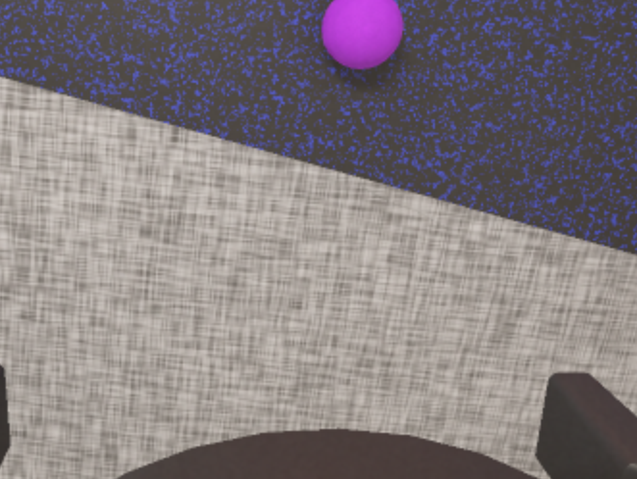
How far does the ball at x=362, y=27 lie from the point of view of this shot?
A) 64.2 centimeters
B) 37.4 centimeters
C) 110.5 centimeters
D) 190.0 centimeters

B) 37.4 centimeters

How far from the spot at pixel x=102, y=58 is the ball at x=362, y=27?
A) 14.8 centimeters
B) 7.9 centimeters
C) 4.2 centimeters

A) 14.8 centimeters

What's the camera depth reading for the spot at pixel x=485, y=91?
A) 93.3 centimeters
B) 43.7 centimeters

B) 43.7 centimeters

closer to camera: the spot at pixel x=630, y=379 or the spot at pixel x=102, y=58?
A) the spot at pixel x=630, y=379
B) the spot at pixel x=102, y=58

B) the spot at pixel x=102, y=58

